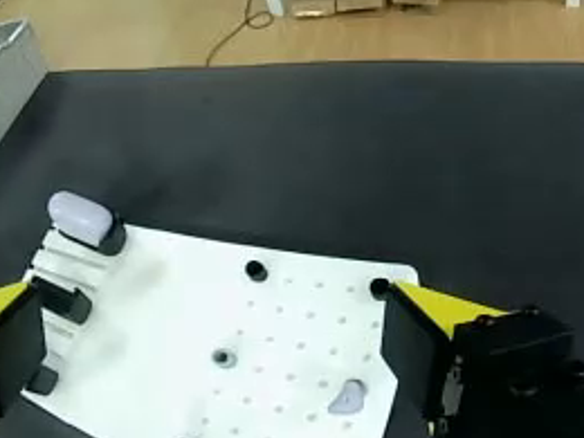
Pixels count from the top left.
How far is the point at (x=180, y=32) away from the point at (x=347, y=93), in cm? Close to 171.7 cm.
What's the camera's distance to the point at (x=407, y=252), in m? It's 0.292 m away.
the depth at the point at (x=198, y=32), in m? Depth: 1.828 m.
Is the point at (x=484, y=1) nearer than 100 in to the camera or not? Yes.
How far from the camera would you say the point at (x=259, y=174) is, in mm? 358 mm or so.
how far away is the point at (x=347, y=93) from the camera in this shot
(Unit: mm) I'd say 376 mm.
